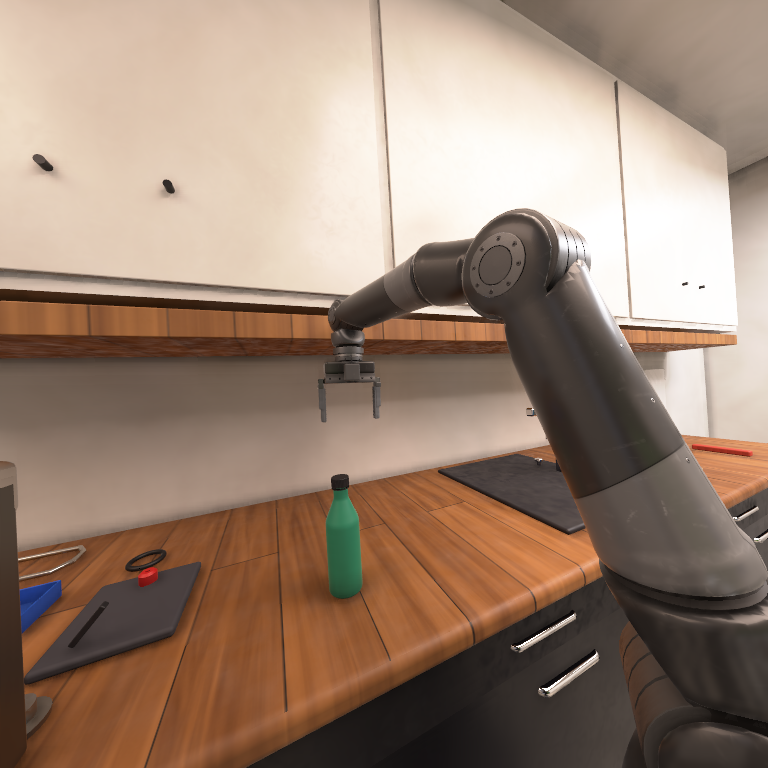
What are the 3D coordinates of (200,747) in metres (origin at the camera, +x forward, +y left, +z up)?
(0.278, 0.189, -0.374)

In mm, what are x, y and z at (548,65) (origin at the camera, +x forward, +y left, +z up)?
(1020, -620, 1201)

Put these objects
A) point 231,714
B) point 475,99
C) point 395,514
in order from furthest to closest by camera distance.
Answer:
point 475,99, point 395,514, point 231,714

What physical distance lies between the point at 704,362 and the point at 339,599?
3.167 m

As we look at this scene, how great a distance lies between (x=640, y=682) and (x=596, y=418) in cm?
22.6

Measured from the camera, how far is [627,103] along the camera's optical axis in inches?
48.16

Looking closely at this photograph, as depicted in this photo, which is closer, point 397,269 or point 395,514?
point 397,269

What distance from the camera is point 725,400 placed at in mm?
2061

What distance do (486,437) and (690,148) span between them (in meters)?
1.915

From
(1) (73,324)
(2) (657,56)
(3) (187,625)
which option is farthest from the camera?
(2) (657,56)

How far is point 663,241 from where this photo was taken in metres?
1.311

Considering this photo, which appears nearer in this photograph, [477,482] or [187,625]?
[187,625]

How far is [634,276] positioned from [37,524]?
7.333 ft

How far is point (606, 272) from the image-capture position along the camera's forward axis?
3.686ft

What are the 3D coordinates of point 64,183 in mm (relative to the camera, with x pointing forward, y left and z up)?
(491, 580, 364)

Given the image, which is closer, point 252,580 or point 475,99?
point 252,580

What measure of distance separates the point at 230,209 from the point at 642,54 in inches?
76.32

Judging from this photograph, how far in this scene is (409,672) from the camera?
1.173 ft

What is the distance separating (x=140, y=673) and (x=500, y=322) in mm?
1145

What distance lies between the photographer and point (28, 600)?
0.492 m

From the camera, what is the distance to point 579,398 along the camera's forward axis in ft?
0.745

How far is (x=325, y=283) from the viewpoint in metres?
0.670

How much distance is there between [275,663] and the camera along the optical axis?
1.178 ft
